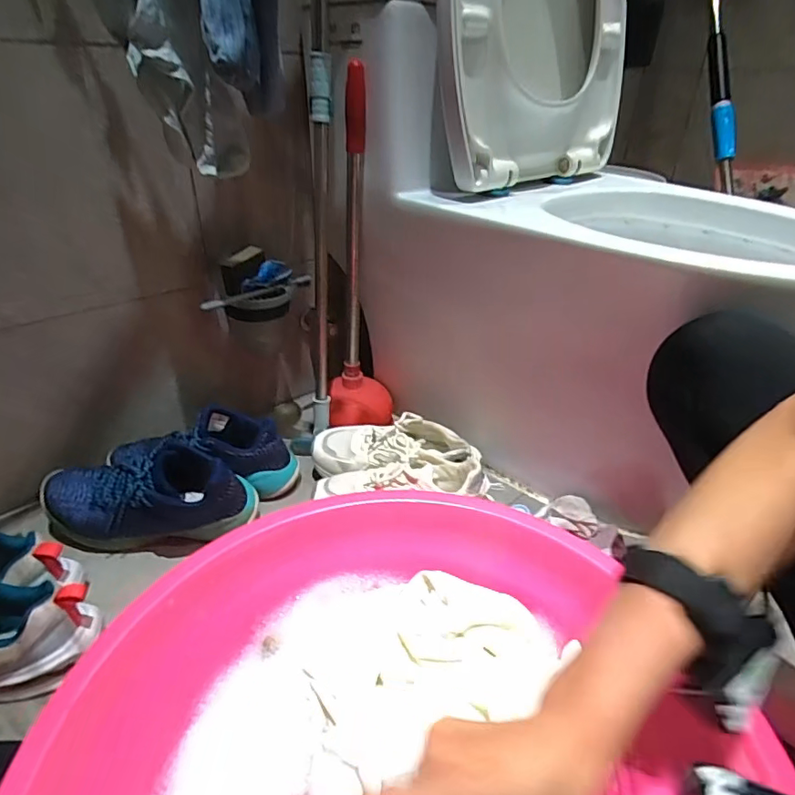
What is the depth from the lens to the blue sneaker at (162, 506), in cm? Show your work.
Opposite edges: (45, 514), (253, 486)
True size across the line of sight: about 28.2 cm
Apparent size = sqrt((253 - 45)^2 + (514 - 486)^2) = 210 px
Focal length: about 520 px
Depth = focal length * true size / apparent size = 520 * 28.2 / 210 = 69.8 cm
